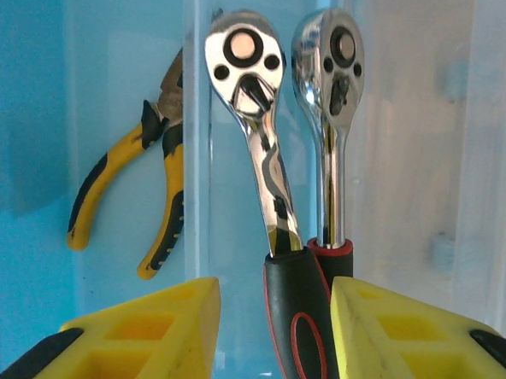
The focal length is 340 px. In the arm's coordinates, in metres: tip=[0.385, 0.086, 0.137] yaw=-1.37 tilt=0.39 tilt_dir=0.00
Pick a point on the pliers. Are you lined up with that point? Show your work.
Pliers: pixel (172, 183)
Where the gripper would land: (270, 262)
Gap right in the picture ≈ -0.051 m
Gap up in the picture ≈ 0.020 m
Picture right, in the arm's axes = (cos(yaw), sin(yaw)) = (cos(-1.37), sin(-1.37)) = (0.199, -0.980)
Picture up, in the arm's axes = (-sin(yaw), cos(yaw)) = (0.980, 0.199)
Move = gap right * picture right + gap up * picture up = -0.051 * (0.199, -0.980) + 0.020 * (0.980, 0.199) = (0.009, 0.054) m
Goal = tip + move = (0.385, 0.086) + (0.009, 0.054) = (0.394, 0.140) m
Length of the move = sqrt(0.009^2 + 0.054^2) = 0.055 m
Lined up (within 0.02 m)? 0.055 >= 0.02, so no
